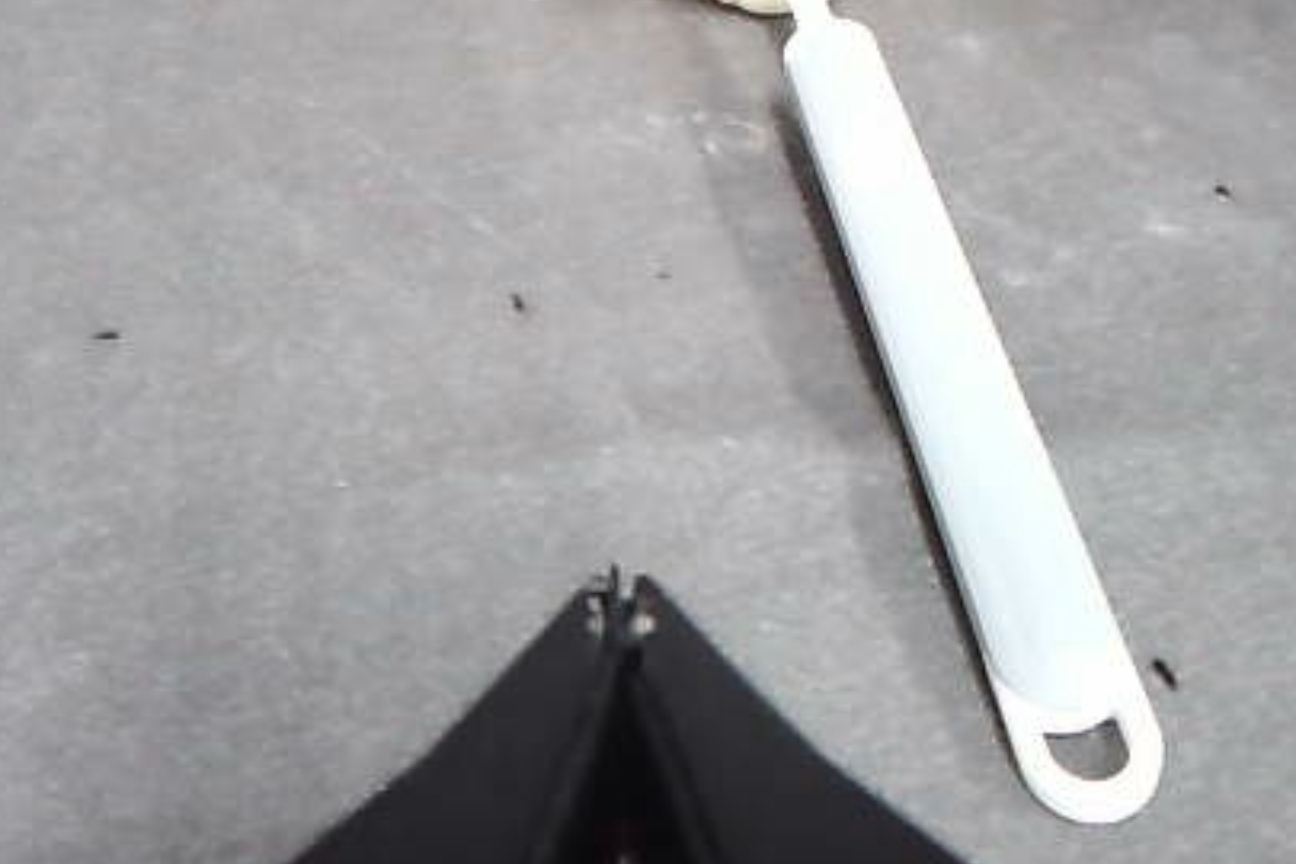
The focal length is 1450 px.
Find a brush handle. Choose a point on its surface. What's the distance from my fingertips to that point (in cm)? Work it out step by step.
Where the fingertips would meet: pixel (618, 628), depth ≈ 13.3 cm
Brush handle: pixel (1054, 651), depth ≈ 20.4 cm
Forward = object depth - fingertip depth = 20.4 - 13.3 = 7.1 cm
Right of the fingertips ≈ 6.1 cm
Down from the fingertips ≈ 1.7 cm
Straight-line distance = √(forward² + right² + down²) = √(7.1² + 6.1² + 1.7²) = 9.5 cm
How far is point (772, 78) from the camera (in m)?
0.319
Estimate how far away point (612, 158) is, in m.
0.296
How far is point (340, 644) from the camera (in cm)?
21.1
